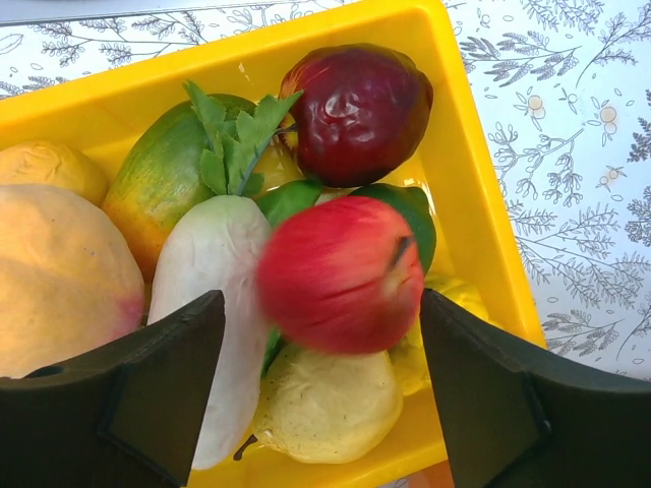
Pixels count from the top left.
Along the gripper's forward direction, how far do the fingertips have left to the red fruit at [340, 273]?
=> 10 mm ahead.
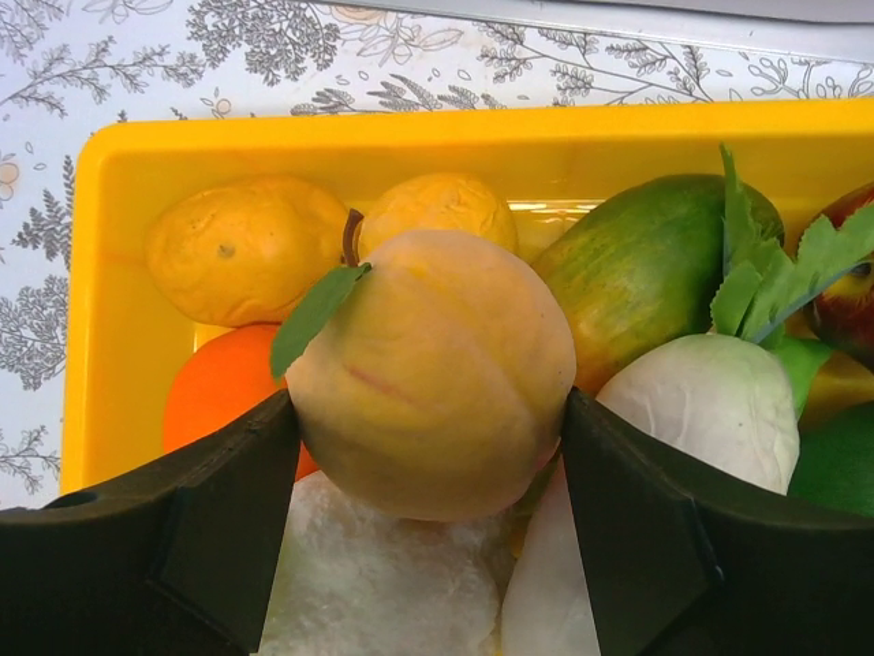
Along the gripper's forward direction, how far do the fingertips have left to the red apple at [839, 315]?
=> 36 mm ahead.
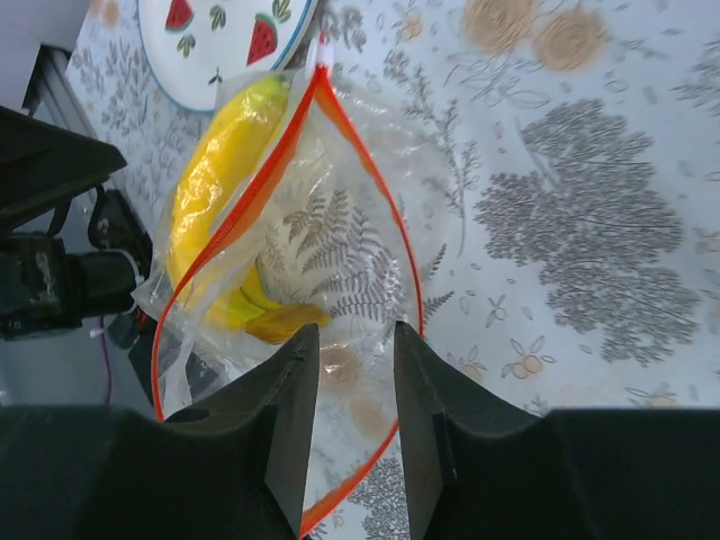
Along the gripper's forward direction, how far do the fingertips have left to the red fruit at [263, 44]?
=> 247 mm ahead.
